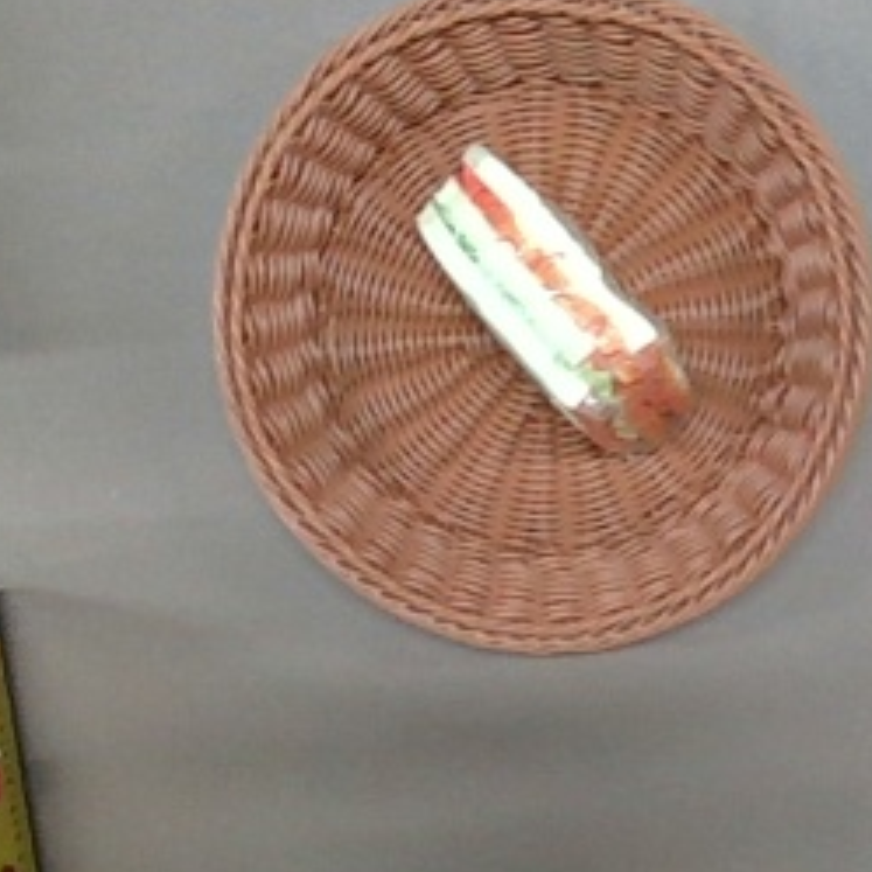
How long is the sandwich at its longest point?
A. 14.7cm
B. 67.4cm
C. 31.5cm
-> A.
What distance is the sandwich from the camera at?
A. 11.7cm
B. 54.8cm
C. 19.6cm
D. 32.8cm
-> B.
What's the camera's distance to the round reddish-brown wicker basket?
A. 39.7cm
B. 24.1cm
C. 65.4cm
-> C.
Find the true width of the round reddish-brown wicker basket.
A. 29.2cm
B. 14.6cm
-> A.
How wide do my fingers need to spread to hold the sandwich?
A. 22.7cm
B. 2.3cm
C. 4.9cm
D. 10.6cm
-> C.
